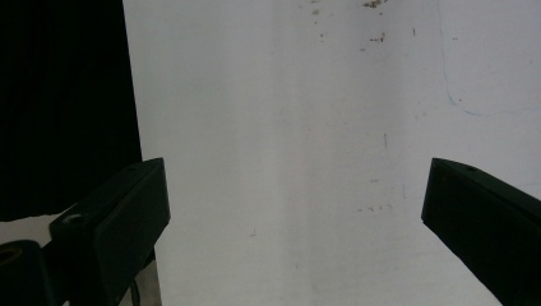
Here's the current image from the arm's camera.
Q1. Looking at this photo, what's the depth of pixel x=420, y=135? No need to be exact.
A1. 27 centimetres.

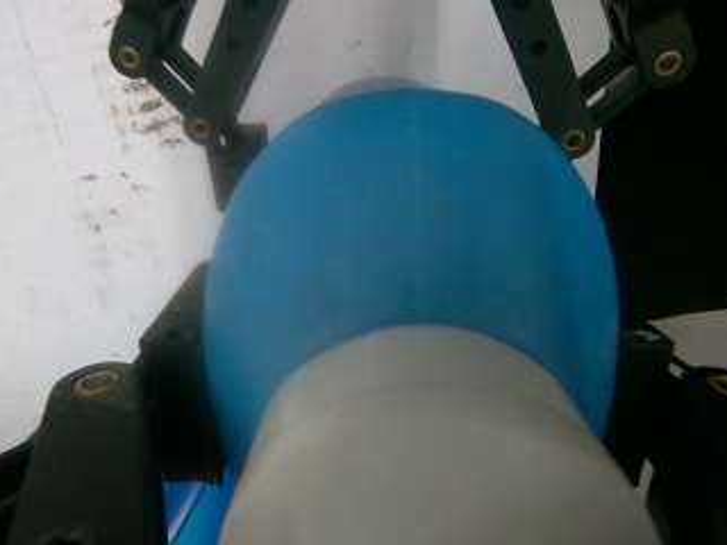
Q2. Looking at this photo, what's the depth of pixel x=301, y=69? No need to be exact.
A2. 26 centimetres.

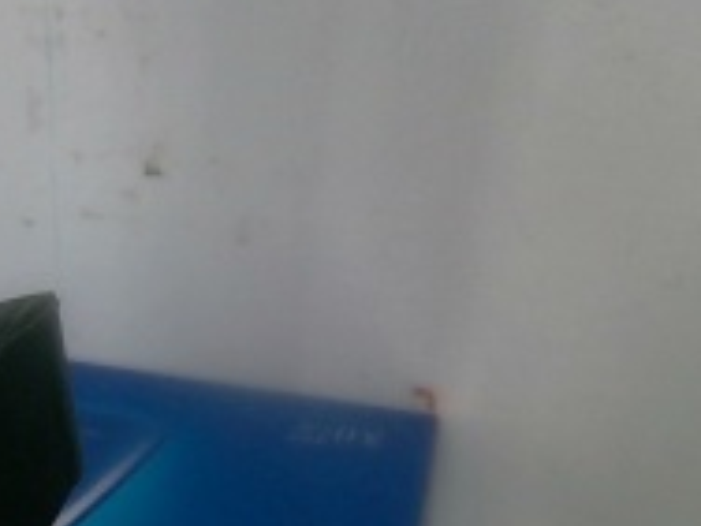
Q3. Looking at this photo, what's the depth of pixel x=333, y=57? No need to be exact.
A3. 29 centimetres.

